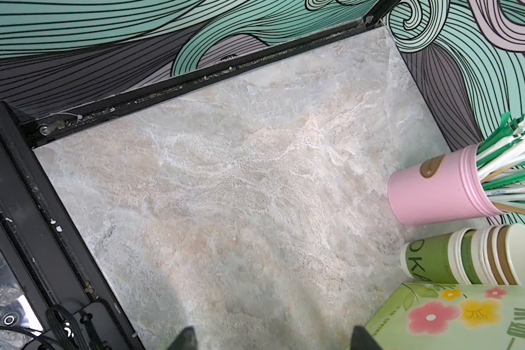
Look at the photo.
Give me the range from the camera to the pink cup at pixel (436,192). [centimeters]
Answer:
44.3 cm or so.
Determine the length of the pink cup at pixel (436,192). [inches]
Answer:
Around 5.8 in long.
